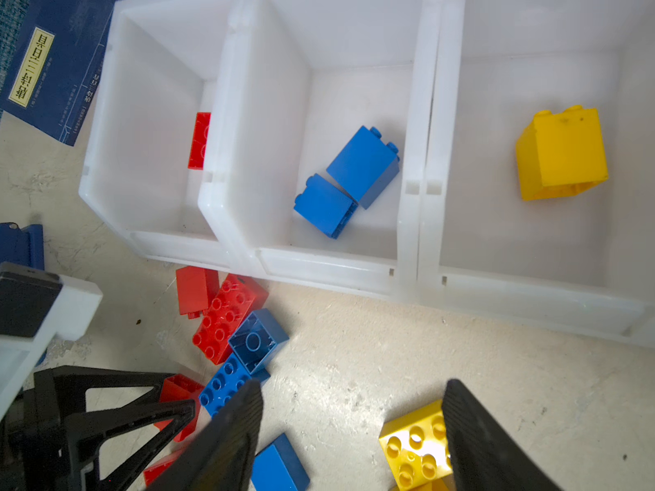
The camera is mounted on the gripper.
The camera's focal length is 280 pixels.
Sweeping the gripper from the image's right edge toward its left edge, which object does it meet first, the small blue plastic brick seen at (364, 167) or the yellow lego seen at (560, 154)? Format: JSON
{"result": "the yellow lego"}

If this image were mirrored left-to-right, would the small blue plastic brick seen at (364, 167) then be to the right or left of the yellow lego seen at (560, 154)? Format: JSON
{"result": "right"}

